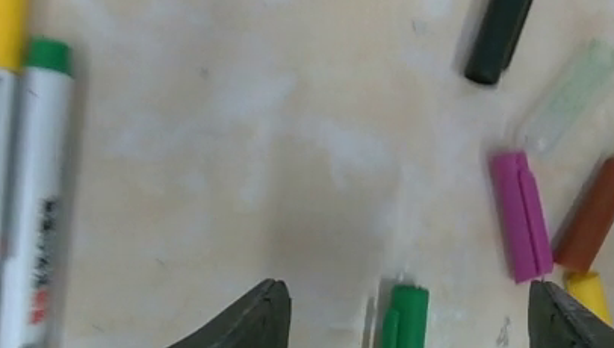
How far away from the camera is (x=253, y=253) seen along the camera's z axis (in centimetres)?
18.3

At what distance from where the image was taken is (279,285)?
0.463 ft

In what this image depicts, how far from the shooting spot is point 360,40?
0.625ft

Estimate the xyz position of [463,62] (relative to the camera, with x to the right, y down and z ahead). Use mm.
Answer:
(48, -34, 197)

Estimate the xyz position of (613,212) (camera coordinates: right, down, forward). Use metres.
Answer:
(0.099, 0.012, 0.198)

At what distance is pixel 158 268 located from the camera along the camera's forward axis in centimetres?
17.7

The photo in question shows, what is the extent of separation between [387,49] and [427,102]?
1.9 centimetres

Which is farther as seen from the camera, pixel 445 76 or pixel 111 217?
pixel 445 76

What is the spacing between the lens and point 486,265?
0.197 m

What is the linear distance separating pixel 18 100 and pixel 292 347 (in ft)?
0.305

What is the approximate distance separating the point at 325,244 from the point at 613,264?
100mm

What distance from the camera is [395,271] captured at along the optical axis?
0.191 meters

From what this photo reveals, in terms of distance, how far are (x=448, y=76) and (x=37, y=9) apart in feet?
0.365

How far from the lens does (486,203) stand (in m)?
0.198

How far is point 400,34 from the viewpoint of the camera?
193mm

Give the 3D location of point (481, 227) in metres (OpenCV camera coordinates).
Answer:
(0.055, 0.017, 0.197)

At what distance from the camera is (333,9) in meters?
0.189

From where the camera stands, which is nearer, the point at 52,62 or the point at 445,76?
the point at 52,62

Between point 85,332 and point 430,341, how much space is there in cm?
9.5

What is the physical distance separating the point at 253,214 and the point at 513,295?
8.6 cm
